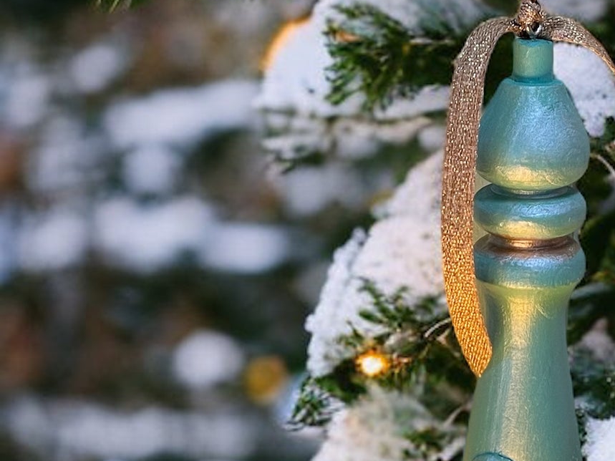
Query: Depth of the wooden spindle ornament from the viewer?
Result: Somewhere near 45.2 cm.
Query: Quick one: the spot at <519, 335> nearer the lens than the spot at <406, 283>?
Result: Yep
Query: what is distance of the ribbon tail at <464, 190> to the camera
Result: I'd say 44.1 cm.
Query: What's the depth of the spot at <495, 372> in this frame?
Result: About 45.5 cm.
Query: How far does the ribbon tail at <464, 190> sit from the wooden spindle ornament at <527, 363>?
Result: My estimate is 4.4 cm.
Query: Distance from camera to the spot at <534, 166>: does it exceed 80 cm?
Result: Nope
